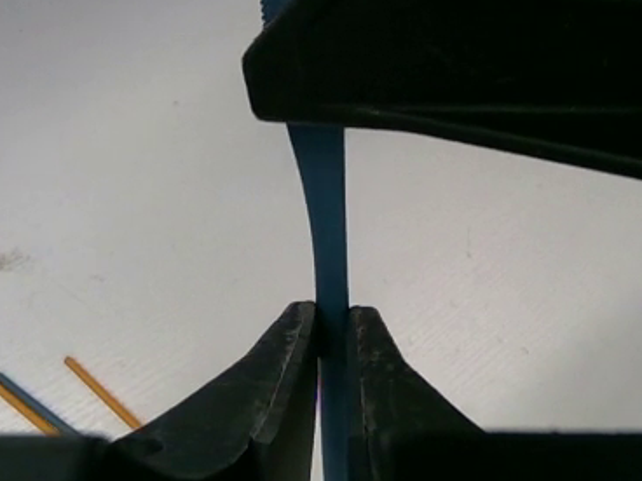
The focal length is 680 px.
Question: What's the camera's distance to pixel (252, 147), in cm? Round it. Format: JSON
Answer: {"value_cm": 44}

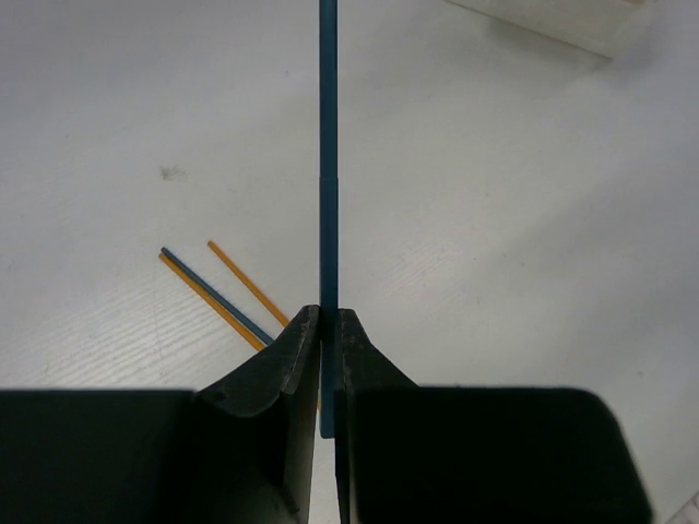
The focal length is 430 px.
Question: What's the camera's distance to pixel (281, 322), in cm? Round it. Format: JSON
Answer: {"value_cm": 32}

